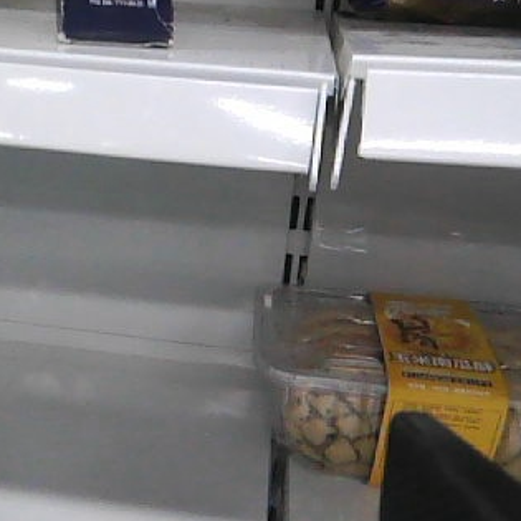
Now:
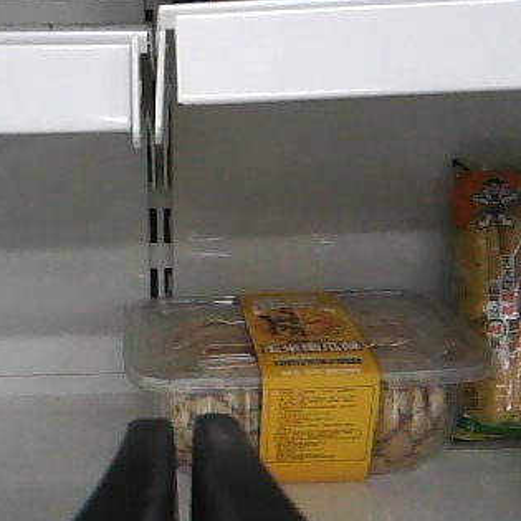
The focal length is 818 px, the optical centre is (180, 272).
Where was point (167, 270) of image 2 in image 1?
[303, 257]
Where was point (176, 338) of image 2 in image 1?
[304, 330]
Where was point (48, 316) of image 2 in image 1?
[181, 287]
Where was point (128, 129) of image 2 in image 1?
[306, 172]
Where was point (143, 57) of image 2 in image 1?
[328, 99]
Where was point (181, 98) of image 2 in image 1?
[362, 151]
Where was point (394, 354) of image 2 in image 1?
out of view
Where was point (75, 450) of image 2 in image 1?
[193, 420]
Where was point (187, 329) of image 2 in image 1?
[316, 323]
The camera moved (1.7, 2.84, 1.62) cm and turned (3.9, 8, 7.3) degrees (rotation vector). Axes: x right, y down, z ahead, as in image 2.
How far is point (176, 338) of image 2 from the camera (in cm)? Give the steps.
Same point in image 1: (304, 330)
Lens distortion: small
Corrected for the turn = (304, 330) rotated by (-3.9, -8, -7.3) degrees = (199, 376)
Disparity in y = 376 - 338 = 38 px
Pixels from centre = 376 - 272 = 104 px
Depth = (focal length * move down - pixels from centre * move ahead) / disparity = (818 * 2.84 - 104 * 1.62) / 38 = (2323.12 - 168.48) / 38 = 2154.64 / 38 = 56.7 cm
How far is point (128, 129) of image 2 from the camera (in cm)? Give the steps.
Same point in image 1: (306, 172)
Lens distortion: small
Corrected for the turn = (306, 172) rotated by (-3.9, -8, -7.3) degrees = (181, 221)
Disparity in y = 221 - 129 = 92 px
Pixels from centre = 221 - 272 = -51 px
Depth = (focal length * move down - pixels from centre * move ahead) / disparity = (818 * 2.84 - (-51) * 1.62) / 92 = (2323.12 - (-82.62)) / 92 = 2405.74 / 92 = 26.1 cm
